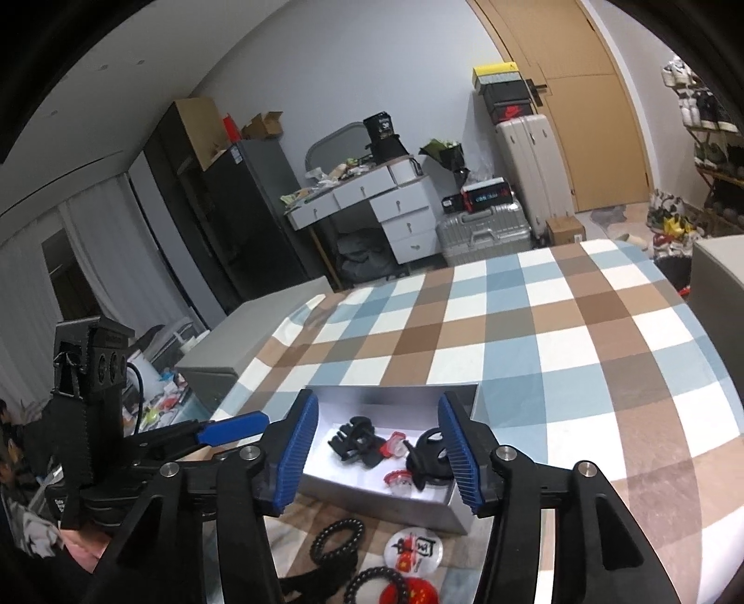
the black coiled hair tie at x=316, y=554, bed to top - 3.0 centimetres.
